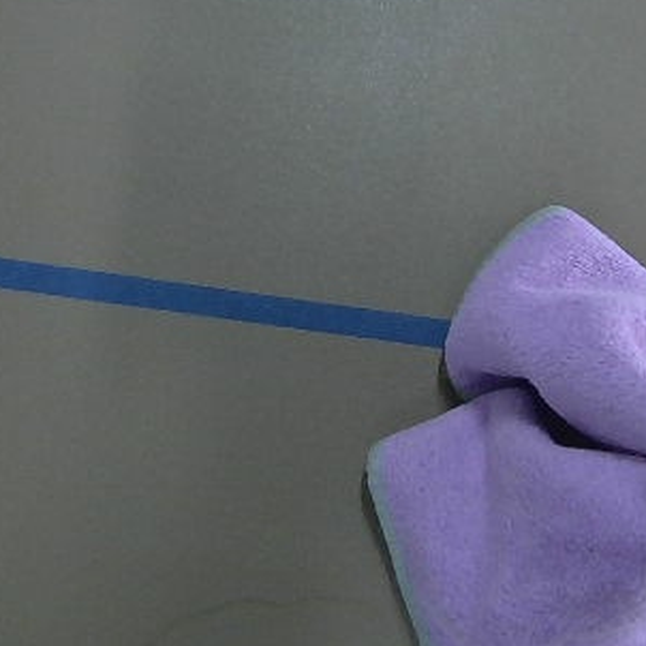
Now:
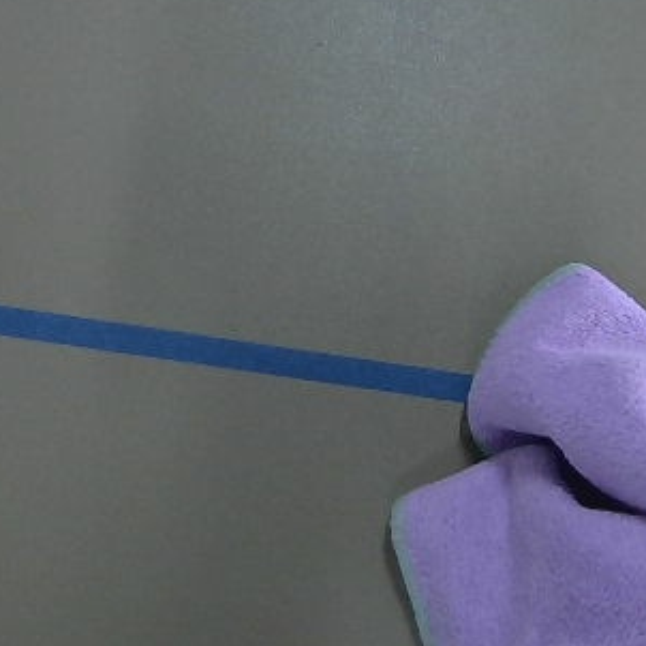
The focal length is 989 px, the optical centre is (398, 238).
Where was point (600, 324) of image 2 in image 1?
[578, 264]
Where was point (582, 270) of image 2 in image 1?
[561, 212]
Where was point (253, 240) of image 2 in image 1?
[227, 186]
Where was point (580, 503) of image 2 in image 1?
[556, 442]
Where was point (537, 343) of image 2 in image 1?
[514, 284]
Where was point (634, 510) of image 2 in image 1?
[608, 446]
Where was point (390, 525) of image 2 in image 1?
[367, 470]
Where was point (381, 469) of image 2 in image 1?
[359, 415]
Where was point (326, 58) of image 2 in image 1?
[300, 1]
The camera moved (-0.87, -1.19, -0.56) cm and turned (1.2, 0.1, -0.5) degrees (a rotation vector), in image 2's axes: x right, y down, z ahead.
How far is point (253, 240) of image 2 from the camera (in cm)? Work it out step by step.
Match in image 1: (227, 186)
Lens distortion: small
With the camera's turn undone = (227, 186) rotated by (-1.2, -0.1, 0.5) degrees = (226, 205)
Disparity in y = 205 - 240 = -35 px
Pixels from centre = 205 - 238 = -33 px
Depth = (focal length * move down - pixels from centre * move ahead) / disparity = (989 * (-1.19) - (-33) * (-0.56)) / (-35) = (-1176.91 - 18.48) / (-35) = -1195.39 / (-35) = 34.2 cm
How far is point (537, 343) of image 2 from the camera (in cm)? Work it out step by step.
Match in image 1: (514, 284)
Lens distortion: small
With the camera's turn undone = (514, 284) rotated by (-1.2, -0.1, 0.5) degrees = (512, 306)
Disparity in y = 306 - 343 = -37 px
Pixels from centre = 306 - 238 = 68 px
Depth = (focal length * move down - pixels from centre * move ahead) / disparity = (989 * (-1.19) - 68 * (-0.56)) / (-37) = (-1176.91 - (-38.08)) / (-37) = -1138.83 / (-37) = 30.8 cm
